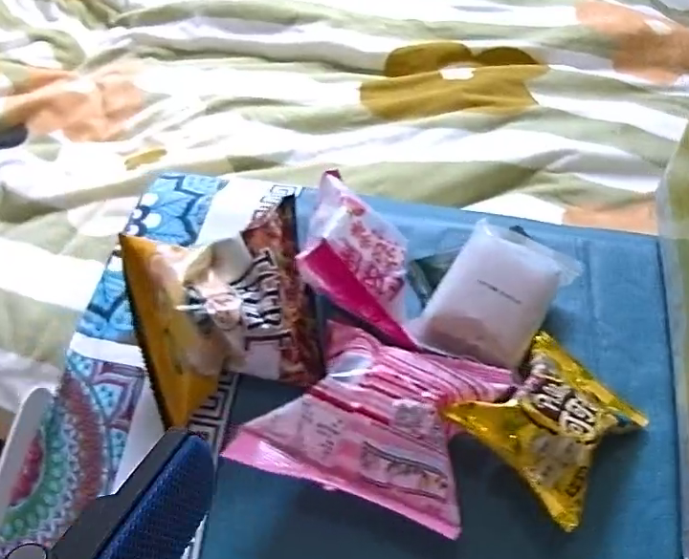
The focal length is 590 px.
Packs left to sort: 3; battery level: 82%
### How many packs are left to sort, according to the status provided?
There are 3 packs left to sort.

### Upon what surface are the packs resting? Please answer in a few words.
A teal surface with a patterned border.

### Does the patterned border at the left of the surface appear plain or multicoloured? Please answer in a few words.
It appears multicoloured.

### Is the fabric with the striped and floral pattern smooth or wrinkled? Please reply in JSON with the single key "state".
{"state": "wrinkled"}

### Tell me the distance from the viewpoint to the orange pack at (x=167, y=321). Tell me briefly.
Somewhere near 34.5 centimeters.

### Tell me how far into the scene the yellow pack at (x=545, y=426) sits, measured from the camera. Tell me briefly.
The camera is 29.2 centimeters from the yellow pack at (x=545, y=426).

